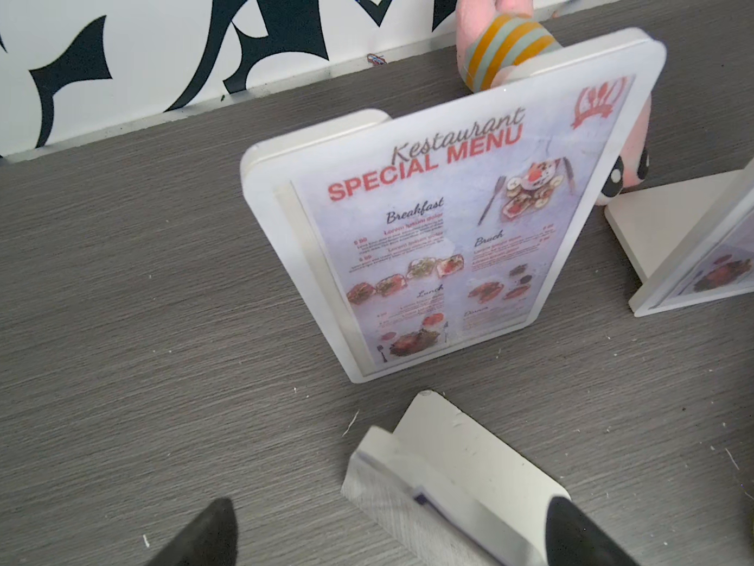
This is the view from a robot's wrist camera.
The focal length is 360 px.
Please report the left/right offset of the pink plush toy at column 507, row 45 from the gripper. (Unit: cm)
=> right: 10.7cm
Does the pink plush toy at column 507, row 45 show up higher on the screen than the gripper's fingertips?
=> yes
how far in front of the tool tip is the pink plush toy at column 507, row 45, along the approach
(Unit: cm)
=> 31.5cm
